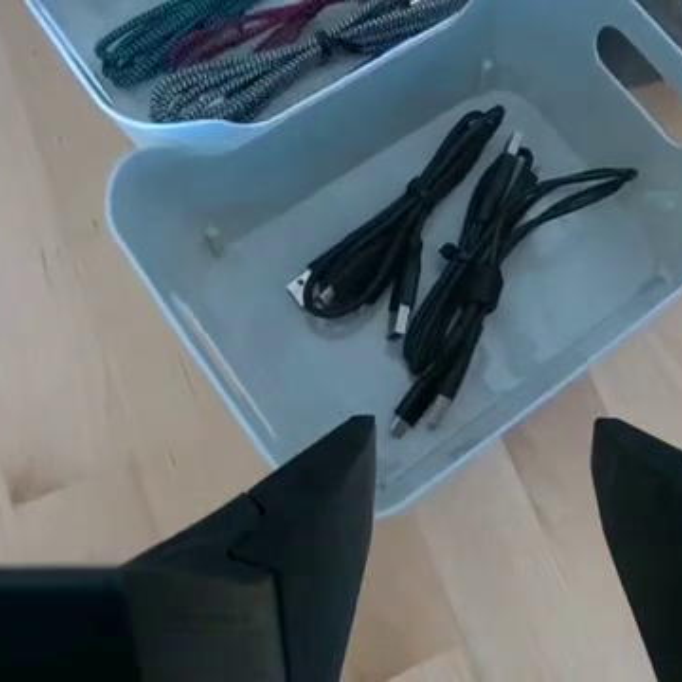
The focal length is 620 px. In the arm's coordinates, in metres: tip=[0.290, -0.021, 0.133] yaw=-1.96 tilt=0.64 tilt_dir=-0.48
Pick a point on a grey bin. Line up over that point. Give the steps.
Grey bin: pixel (273, 197)
Where the gripper would land: (437, 483)
Gap right in the picture ≈ -0.074 m
Gap up in the picture ≈ 0.122 m
Picture right, in the arm's axes = (cos(yaw), sin(yaw)) = (cos(-1.96), sin(-1.96)) = (-0.379, -0.925)
Picture up, in the arm's axes = (-sin(yaw), cos(yaw)) = (0.925, -0.379)
Move = gap right × picture right + gap up × picture up = -0.074 × (-0.379, -0.925) + 0.122 × (0.925, -0.379) = (0.141, 0.022) m
New position = tip + move = (0.290, -0.021) + (0.141, 0.022) = (0.431, 0.001) m
Distance to move = √(0.141² + 0.022²) = 0.143 m
Lined up before the move (within 0.02 m)? 0.143 ≥ 0.02, so no
